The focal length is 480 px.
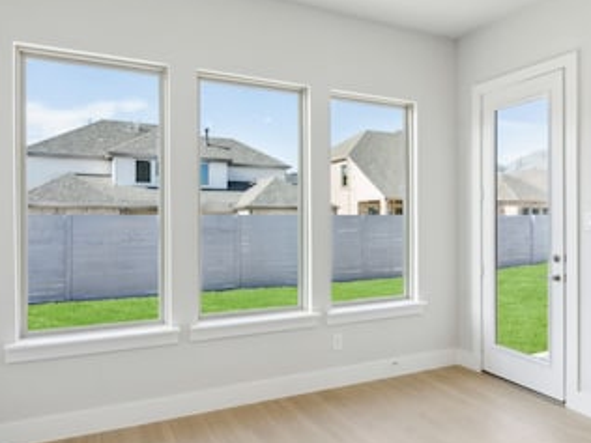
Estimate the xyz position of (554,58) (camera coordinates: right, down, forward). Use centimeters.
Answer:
(184, -115, 325)

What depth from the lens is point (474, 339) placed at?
3.97 metres

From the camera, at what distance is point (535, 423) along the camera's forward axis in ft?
9.55

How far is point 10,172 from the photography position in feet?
9.16

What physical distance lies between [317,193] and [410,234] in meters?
0.99

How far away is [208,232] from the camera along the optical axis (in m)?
3.43

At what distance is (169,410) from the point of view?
10.2ft

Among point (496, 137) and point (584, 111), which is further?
point (496, 137)

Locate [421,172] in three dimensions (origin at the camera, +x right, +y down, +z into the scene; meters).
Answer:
(1.10, -0.42, 4.04)

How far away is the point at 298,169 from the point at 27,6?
1.94 metres

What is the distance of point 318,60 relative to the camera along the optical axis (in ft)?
11.9

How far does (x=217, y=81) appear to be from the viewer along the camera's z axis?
11.2 ft

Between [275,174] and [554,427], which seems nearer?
[554,427]

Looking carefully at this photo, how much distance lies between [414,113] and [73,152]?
8.70 feet

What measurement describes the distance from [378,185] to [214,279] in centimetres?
157

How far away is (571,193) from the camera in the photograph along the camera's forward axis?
3133mm

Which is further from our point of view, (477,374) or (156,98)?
(477,374)

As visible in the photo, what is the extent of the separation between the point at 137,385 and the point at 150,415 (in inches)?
8.3

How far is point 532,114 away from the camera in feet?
11.5

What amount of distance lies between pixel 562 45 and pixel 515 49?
42 centimetres

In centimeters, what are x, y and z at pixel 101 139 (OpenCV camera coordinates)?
(-122, -52, 315)
